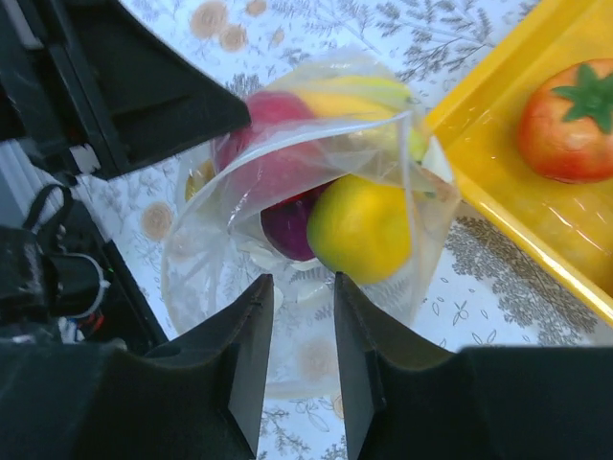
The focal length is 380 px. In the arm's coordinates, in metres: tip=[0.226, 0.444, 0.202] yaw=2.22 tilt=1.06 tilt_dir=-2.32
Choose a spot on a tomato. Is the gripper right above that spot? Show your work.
Tomato: at (565, 136)
Spot straight below the gripper: (370, 290)
Error right in the image ≈ 0.132 m
Error up in the image ≈ 0.089 m
Image right, in the arm's axes = (cos(yaw), sin(yaw)) = (cos(2.22), sin(2.22)) = (-0.605, 0.797)
Image up, in the arm's axes = (-sin(yaw), cos(yaw)) = (-0.797, -0.605)
Move = error right × image right + error up × image up = 0.132 × (-0.605, 0.797) + 0.089 × (-0.797, -0.605) = (-0.151, 0.051) m
Target = tip + move = (0.226, 0.444) + (-0.151, 0.051) = (0.075, 0.495) m
Distance to move = √((-0.151)² + 0.051²) = 0.159 m
Lined up (within 0.02 m)? 0.159 ≥ 0.02, so no
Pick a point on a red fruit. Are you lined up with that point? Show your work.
Red fruit: at (278, 176)
Spot straight below the gripper: (370, 290)
Error right in the image ≈ -0.019 m
Error up in the image ≈ 0.052 m
Image right, in the arm's axes = (cos(yaw), sin(yaw)) = (cos(2.22), sin(2.22)) = (-0.605, 0.797)
Image up, in the arm's axes = (-sin(yaw), cos(yaw)) = (-0.797, -0.605)
Move = error right × image right + error up × image up = -0.019 × (-0.605, 0.797) + 0.052 × (-0.797, -0.605) = (-0.030, -0.047) m
Target = tip + move = (0.226, 0.444) + (-0.030, -0.047) = (0.196, 0.397) m
Distance to move = √((-0.030)² + (-0.047)²) = 0.056 m
Lined up (within 0.02 m)? 0.056 ≥ 0.02, so no
